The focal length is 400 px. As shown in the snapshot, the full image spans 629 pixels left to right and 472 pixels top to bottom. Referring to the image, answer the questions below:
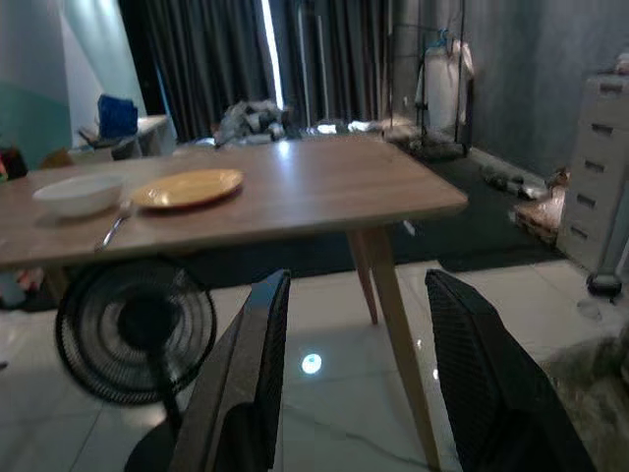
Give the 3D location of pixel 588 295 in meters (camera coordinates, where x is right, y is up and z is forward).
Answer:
(1.053, -0.238, 1.532)

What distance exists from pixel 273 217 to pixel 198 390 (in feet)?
1.844

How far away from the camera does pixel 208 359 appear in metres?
0.075

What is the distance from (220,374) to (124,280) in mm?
855

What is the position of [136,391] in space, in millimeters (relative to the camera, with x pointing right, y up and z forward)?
(-365, -324, 816)

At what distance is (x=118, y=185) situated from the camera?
76.7cm

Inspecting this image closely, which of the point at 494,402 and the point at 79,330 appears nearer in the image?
the point at 494,402

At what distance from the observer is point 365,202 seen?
647 millimetres

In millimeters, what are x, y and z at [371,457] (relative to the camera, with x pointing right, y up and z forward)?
(136, -541, 963)

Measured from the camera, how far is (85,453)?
1086 millimetres

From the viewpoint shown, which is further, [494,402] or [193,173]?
[193,173]

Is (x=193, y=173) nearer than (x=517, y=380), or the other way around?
(x=517, y=380)

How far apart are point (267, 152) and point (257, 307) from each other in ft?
3.231

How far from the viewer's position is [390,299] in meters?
0.778

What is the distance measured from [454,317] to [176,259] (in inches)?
32.94

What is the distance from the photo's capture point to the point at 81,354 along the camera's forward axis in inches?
31.56

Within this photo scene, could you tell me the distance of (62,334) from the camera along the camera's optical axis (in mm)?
788

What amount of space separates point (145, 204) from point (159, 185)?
0.106m

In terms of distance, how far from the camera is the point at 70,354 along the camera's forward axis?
79.3 cm

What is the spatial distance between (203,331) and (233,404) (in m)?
0.851

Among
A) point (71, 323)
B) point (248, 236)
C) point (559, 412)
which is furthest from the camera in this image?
point (71, 323)

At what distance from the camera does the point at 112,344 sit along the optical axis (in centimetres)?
82.4

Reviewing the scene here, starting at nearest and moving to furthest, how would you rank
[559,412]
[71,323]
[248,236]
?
1. [559,412]
2. [248,236]
3. [71,323]
